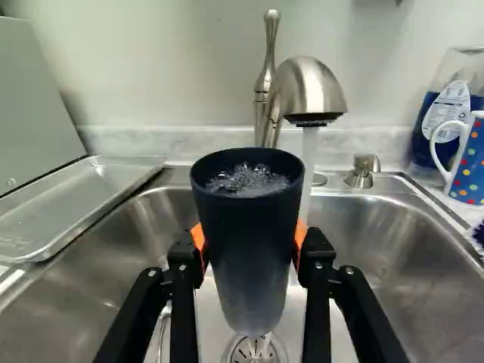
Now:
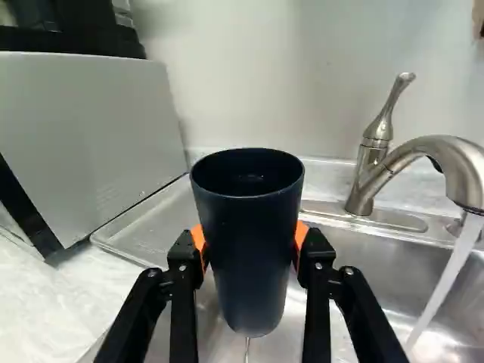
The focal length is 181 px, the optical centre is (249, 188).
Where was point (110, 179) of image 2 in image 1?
out of view
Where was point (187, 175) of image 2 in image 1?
[87, 159]
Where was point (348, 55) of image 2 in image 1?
[236, 9]
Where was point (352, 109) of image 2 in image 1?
[251, 69]
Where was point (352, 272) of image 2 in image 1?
on the gripper
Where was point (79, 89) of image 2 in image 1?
out of view
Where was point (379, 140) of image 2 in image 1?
[267, 92]
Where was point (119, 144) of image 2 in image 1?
out of view
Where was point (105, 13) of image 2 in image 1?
out of view
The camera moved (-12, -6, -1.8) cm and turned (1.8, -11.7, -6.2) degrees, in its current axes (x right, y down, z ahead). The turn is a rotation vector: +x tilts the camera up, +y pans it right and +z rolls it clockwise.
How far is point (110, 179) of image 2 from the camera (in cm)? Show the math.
In image 1: out of view, so can't triangulate
Estimated depth ≈ 36.1 cm
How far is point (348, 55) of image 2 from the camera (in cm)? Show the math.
In image 1: (236, 9)
Lens distortion: small
Without the rotation = (236, 9) rotated by (-1.8, 11.7, 6.2) degrees = (292, 19)
Parallax in x = 292 - 348 = -56 px
Pixels from centre = 292 - 249 = 43 px
Depth = (focal length · move right - pixels from centre · move ahead) / parallax = (181 · (-12) - 43 · (-1.8)) / (-56) = (-2172 - (-77.4)) / (-56) = -2094.6 / (-56) = 37.4 cm
